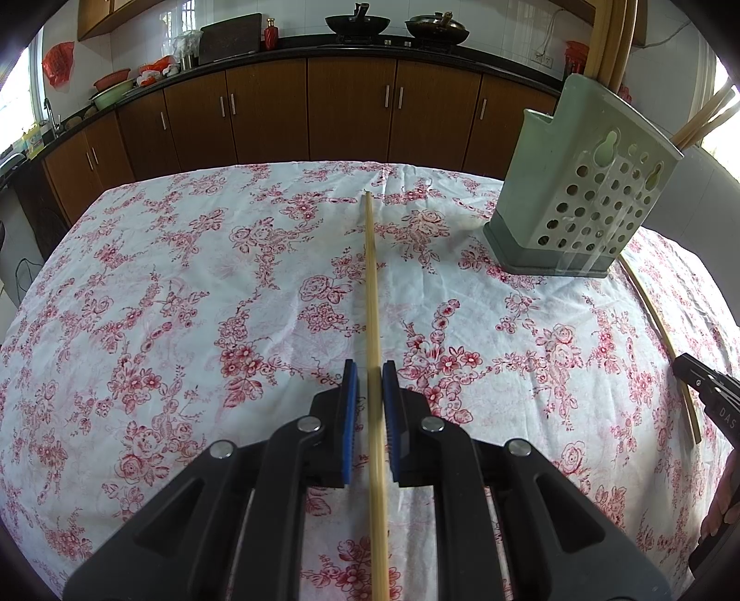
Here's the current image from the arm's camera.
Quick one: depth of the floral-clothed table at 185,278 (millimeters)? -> It's about 162 mm away.
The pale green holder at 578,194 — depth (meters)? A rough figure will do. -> It's roughly 0.13 m from the lens.
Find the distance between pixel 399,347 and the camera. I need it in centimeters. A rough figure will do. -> Its depth is about 14 cm.
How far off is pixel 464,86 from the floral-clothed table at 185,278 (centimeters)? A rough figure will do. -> Approximately 133 cm.
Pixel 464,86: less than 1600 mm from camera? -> yes
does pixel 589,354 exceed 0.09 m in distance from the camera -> yes
